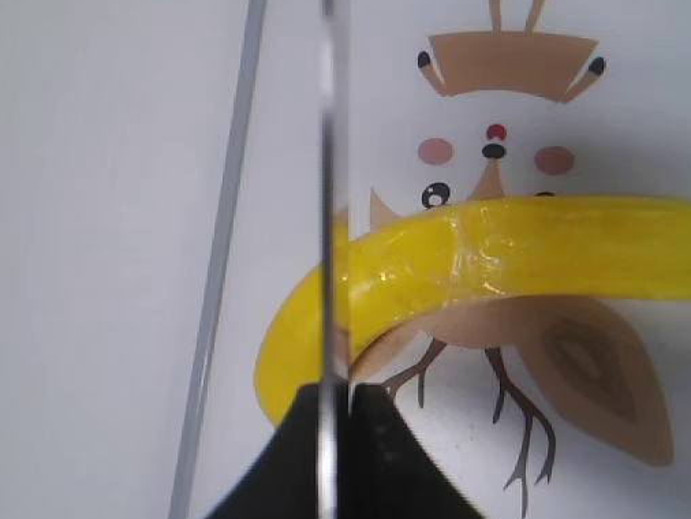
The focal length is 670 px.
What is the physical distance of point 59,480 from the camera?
0.295m

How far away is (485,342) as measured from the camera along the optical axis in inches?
9.63

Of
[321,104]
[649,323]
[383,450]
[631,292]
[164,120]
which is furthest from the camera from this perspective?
[164,120]

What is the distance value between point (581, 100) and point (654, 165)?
0.034m

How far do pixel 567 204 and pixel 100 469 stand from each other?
0.720 ft

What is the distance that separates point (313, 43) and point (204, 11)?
0.181ft

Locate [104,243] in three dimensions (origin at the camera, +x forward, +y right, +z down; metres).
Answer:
(0.298, -0.108, -0.007)

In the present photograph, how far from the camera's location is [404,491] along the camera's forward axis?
3.26 inches

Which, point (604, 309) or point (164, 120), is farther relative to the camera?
point (164, 120)

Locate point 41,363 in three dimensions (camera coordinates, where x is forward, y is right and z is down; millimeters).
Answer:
(302, -137, 47)

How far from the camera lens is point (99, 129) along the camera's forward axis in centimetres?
30.3

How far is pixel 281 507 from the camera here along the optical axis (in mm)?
78

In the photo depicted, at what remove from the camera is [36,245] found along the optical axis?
1.010ft

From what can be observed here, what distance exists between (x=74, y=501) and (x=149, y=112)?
173mm

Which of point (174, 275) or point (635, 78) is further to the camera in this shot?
point (174, 275)

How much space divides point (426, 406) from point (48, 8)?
252mm

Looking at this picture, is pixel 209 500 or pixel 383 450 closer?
pixel 383 450

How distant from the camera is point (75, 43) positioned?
0.310 m

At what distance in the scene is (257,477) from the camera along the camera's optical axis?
0.086 metres

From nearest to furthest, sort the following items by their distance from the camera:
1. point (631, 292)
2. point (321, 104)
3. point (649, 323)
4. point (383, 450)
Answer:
point (383, 450) → point (631, 292) → point (649, 323) → point (321, 104)

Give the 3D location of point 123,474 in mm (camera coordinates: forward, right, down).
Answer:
(286, -95, 92)

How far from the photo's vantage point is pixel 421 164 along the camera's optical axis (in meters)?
0.258

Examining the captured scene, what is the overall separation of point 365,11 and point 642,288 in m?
0.150
